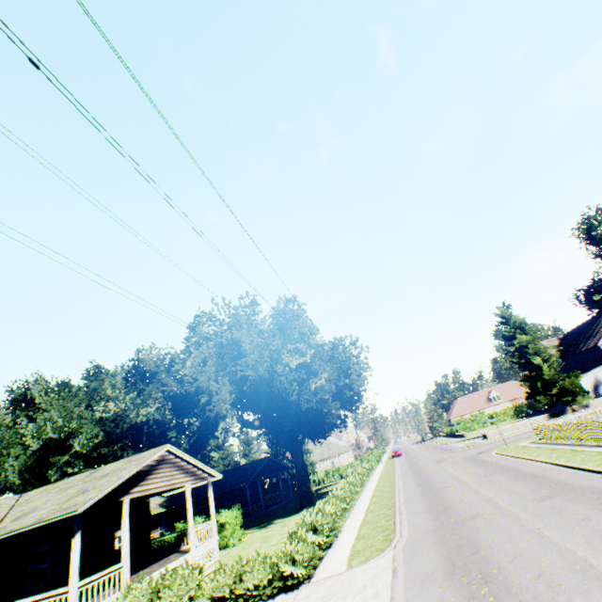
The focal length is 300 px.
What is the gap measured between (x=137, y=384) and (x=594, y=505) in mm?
54590

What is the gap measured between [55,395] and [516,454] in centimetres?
5706

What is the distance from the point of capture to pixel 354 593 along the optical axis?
8.83m

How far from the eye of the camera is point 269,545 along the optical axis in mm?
18453

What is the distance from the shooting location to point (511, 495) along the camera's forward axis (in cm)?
1344

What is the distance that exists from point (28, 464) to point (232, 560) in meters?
31.8

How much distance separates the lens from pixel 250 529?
2680cm

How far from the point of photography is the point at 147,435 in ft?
134

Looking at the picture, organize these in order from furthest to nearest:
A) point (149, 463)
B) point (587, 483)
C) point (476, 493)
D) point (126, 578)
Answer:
1. point (149, 463)
2. point (476, 493)
3. point (126, 578)
4. point (587, 483)

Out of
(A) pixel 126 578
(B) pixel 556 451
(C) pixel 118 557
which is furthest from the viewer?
(C) pixel 118 557

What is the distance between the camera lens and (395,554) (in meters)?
10.8

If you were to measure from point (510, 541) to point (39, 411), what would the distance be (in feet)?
173

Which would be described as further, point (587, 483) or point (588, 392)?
point (588, 392)

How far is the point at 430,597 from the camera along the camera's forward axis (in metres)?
7.42

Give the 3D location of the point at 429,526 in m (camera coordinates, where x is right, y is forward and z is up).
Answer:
(5.45, 12.77, -9.56)

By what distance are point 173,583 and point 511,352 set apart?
48118mm

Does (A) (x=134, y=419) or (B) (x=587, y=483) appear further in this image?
(A) (x=134, y=419)

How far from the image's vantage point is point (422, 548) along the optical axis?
10555 mm

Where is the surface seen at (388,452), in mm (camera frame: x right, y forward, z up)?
(23357, 79938, -40343)

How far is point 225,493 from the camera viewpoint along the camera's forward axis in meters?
38.0

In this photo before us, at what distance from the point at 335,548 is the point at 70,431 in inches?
1444

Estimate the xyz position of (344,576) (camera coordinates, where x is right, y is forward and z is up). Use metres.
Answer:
(1.48, 10.21, -9.33)

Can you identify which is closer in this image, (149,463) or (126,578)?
(126,578)
